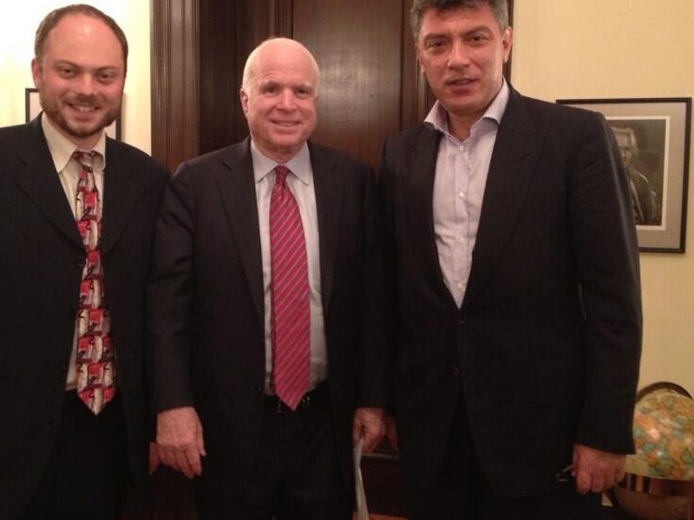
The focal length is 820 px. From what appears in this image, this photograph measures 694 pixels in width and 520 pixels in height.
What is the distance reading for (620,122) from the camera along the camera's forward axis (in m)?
2.62

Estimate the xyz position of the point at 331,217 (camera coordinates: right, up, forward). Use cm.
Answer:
(-3, 10, 181)

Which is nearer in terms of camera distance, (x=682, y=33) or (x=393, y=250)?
(x=393, y=250)

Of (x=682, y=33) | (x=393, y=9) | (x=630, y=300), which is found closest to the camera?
(x=630, y=300)

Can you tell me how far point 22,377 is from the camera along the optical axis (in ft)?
5.20

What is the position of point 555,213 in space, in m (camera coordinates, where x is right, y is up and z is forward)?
(0.41, 0.09, 1.64)

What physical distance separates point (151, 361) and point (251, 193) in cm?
42

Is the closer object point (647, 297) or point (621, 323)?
point (621, 323)

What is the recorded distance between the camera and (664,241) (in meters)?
2.63

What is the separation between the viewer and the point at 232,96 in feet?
10.6

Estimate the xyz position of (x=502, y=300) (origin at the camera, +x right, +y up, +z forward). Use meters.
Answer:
(0.31, -0.08, 1.65)

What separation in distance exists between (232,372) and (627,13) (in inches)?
68.3

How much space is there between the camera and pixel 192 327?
1793 millimetres

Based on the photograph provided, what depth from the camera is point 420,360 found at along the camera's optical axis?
5.73ft

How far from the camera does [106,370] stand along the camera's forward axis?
1688mm

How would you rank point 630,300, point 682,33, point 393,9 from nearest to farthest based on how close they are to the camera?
point 630,300, point 682,33, point 393,9

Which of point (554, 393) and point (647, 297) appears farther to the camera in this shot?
point (647, 297)

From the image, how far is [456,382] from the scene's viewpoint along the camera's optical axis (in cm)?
170

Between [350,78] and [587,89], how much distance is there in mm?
911

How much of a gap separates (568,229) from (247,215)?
67 centimetres

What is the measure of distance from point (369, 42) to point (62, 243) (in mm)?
1801

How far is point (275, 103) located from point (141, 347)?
595mm

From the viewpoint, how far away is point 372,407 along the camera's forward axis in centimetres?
185
